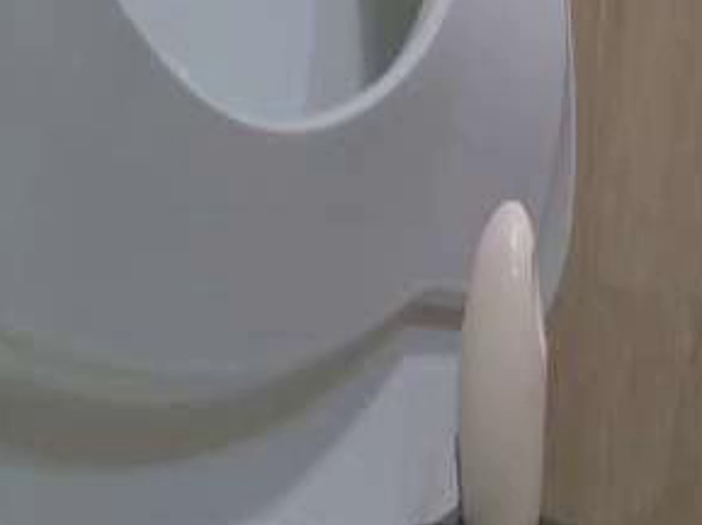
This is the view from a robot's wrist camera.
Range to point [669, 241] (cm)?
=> 61.7 centimetres
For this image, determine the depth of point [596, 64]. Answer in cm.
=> 67.7 centimetres
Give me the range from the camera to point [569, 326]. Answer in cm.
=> 67.1 centimetres
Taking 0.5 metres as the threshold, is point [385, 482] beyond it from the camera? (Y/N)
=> N
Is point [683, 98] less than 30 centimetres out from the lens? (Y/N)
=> N
